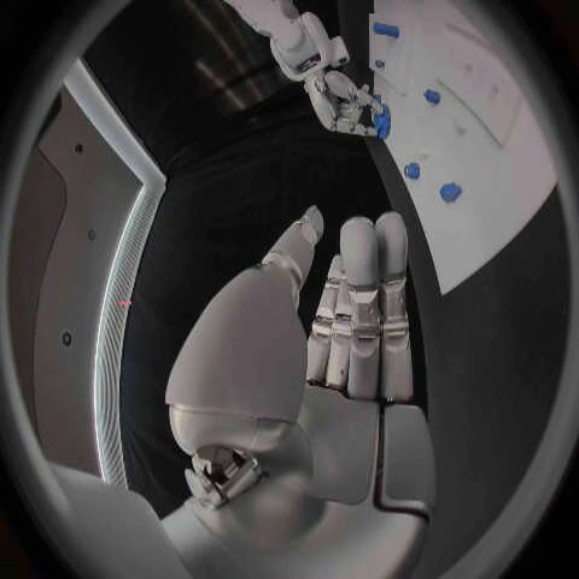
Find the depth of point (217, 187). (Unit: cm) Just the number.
107.5
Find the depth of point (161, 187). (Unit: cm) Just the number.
122.6
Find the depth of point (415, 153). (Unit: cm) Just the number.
17.9
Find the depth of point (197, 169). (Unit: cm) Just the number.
124.1
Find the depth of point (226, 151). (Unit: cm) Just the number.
121.1
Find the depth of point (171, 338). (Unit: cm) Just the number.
80.0
